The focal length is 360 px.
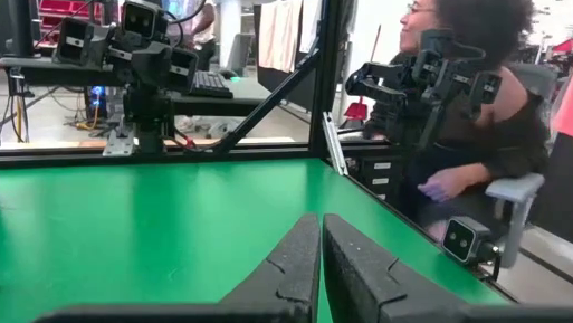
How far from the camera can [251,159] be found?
787 millimetres

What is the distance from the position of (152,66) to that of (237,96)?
70.5 centimetres

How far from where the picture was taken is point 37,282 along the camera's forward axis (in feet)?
1.171

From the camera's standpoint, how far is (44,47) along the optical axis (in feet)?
3.594

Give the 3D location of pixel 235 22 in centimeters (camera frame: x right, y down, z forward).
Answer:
(-46.9, -126.5, 331.4)

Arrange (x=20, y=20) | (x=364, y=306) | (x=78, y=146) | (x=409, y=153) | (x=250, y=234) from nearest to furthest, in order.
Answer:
(x=364, y=306), (x=250, y=234), (x=78, y=146), (x=409, y=153), (x=20, y=20)

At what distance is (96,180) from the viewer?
60.9 cm

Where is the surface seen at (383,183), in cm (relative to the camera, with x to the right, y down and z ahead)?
(24.7, 5.7, 91.9)

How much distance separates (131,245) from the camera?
43.2 centimetres

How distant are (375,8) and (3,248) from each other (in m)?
3.186

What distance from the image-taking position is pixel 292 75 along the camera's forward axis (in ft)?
2.528

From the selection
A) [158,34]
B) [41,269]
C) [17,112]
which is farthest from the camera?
[17,112]

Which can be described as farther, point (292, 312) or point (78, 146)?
point (78, 146)

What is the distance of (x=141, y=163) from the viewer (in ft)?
2.310

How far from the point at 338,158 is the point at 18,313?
585 mm

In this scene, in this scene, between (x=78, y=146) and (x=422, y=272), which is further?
(x=78, y=146)

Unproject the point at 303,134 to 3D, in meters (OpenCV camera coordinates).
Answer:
(0.046, -0.073, 0.996)

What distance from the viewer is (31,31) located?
104.3 centimetres

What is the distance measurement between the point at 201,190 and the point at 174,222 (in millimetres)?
118

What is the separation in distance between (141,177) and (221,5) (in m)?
2.976

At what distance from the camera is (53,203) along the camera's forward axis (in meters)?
0.517

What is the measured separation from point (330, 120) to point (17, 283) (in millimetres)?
630

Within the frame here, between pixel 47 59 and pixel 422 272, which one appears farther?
pixel 47 59
